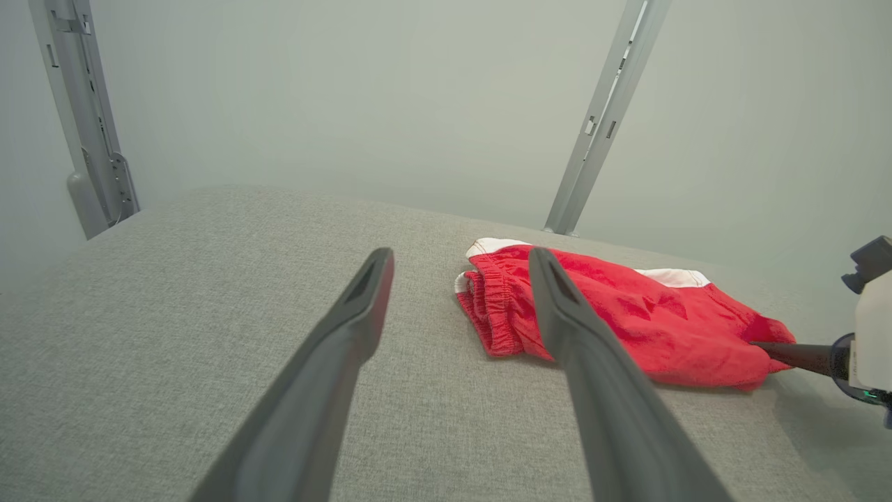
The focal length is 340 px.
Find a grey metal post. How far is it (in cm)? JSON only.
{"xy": [642, 18], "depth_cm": 59.1}
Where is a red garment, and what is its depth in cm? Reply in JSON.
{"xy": [686, 328], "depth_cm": 27.8}
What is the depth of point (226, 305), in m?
0.254
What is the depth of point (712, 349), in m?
0.257
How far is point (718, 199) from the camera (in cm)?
76.1
